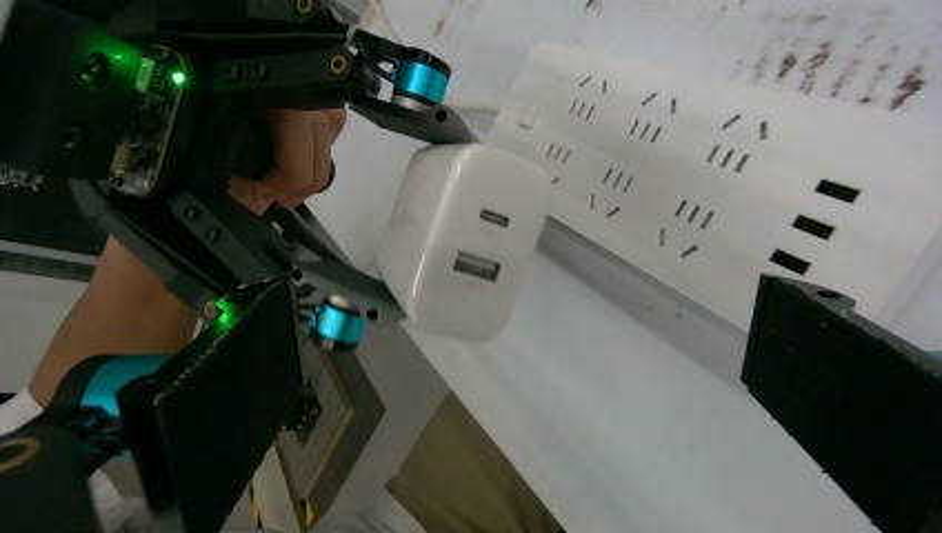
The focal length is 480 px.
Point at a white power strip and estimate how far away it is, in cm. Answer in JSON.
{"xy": [727, 180], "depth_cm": 19.1}
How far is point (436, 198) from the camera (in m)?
0.116
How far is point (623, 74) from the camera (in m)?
0.238
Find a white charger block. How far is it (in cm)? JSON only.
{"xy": [472, 203], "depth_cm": 11.4}
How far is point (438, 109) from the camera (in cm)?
13.6
